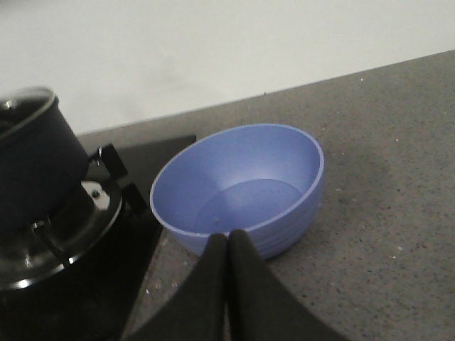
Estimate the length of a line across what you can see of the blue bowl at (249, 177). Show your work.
Actual size ~ 14.5 cm
Edge pixels: (152, 185), (321, 194)
Size in the image = sqrt((321 - 152)**2 + (194 - 185)**2) = 169 px
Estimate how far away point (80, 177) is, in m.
0.36
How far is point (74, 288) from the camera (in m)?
0.33
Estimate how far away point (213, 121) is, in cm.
54.1
